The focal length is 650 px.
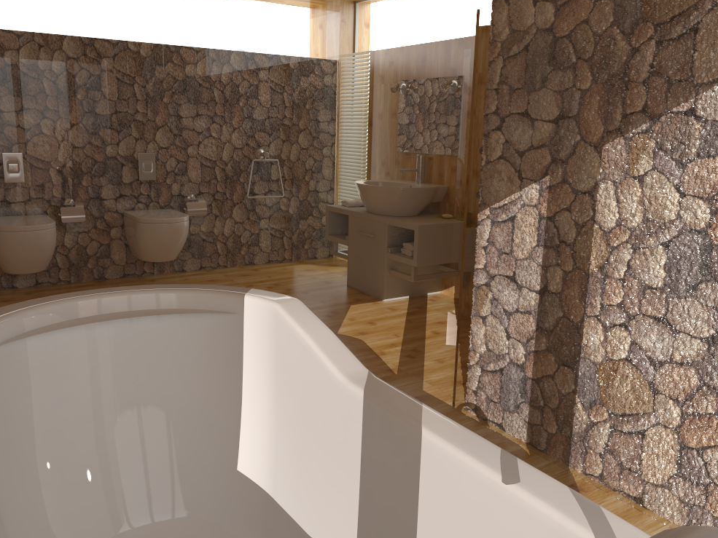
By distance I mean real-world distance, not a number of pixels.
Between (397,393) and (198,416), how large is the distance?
71 cm

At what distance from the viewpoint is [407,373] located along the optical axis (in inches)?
123

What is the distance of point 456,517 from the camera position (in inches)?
45.1

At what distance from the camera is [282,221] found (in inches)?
216

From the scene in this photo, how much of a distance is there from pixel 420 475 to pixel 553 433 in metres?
1.22

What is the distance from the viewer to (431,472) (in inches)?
47.2

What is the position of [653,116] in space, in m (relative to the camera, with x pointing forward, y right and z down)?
(1.87, 0.85, -0.44)

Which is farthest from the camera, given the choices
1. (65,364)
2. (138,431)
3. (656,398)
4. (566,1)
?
(566,1)

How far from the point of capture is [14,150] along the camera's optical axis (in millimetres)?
4283

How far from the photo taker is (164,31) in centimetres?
466

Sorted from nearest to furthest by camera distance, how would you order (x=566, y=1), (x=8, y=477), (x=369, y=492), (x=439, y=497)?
(x=439, y=497), (x=369, y=492), (x=8, y=477), (x=566, y=1)

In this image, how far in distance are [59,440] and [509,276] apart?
157 centimetres

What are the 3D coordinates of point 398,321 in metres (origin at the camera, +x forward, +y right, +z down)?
(3.96, 0.24, 0.32)

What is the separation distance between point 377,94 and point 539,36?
119 inches

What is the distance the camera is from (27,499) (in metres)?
1.52

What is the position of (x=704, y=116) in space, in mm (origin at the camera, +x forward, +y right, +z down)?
(1744, 928, -409)

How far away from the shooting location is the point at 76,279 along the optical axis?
4.66 m

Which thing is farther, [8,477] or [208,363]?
[208,363]

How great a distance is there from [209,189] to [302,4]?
1.68 metres

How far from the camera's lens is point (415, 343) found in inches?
140

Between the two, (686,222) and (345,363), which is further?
(686,222)

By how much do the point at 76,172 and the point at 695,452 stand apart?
4146 millimetres

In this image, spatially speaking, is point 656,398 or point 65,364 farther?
point 656,398
